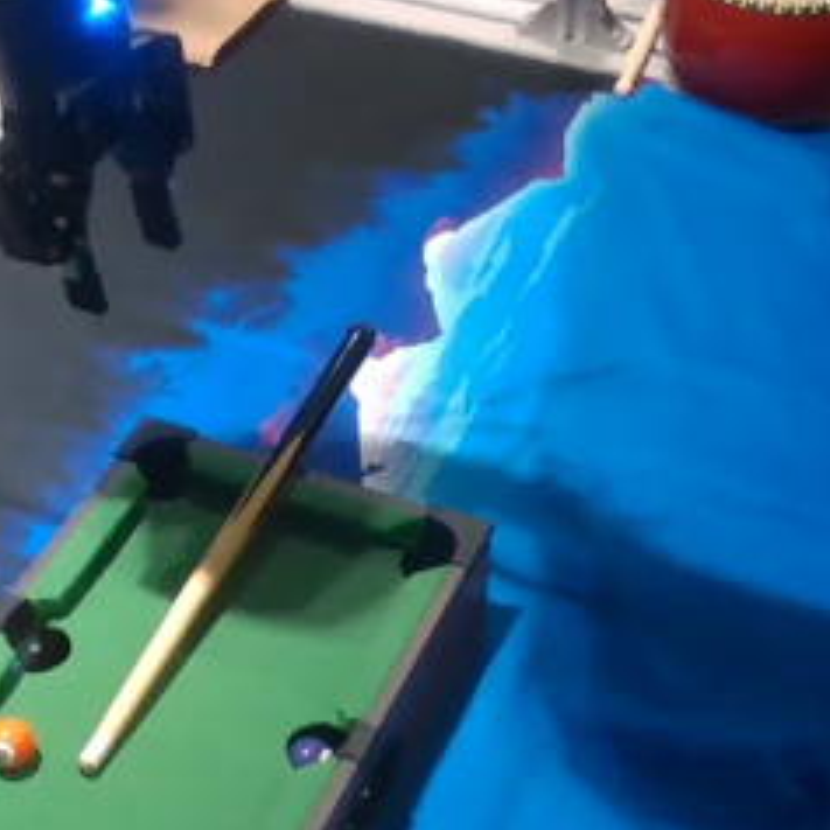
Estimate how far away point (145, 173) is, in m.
0.821
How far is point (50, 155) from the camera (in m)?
0.753
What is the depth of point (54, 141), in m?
0.750
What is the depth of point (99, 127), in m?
0.771
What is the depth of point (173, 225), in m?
0.837
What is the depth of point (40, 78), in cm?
72.0
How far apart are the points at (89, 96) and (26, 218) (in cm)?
6.7
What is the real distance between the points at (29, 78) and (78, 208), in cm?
7.0
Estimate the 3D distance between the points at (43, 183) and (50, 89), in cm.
6.4
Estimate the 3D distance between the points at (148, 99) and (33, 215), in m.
0.108
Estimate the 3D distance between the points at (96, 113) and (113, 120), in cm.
1.3
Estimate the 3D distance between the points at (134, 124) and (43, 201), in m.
0.058
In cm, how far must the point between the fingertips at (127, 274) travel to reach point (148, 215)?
3.4
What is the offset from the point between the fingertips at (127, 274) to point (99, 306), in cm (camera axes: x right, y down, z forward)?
-1.1, 2.1, -2.6
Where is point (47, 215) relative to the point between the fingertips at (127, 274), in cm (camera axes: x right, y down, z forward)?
-3.3, -1.9, -4.9
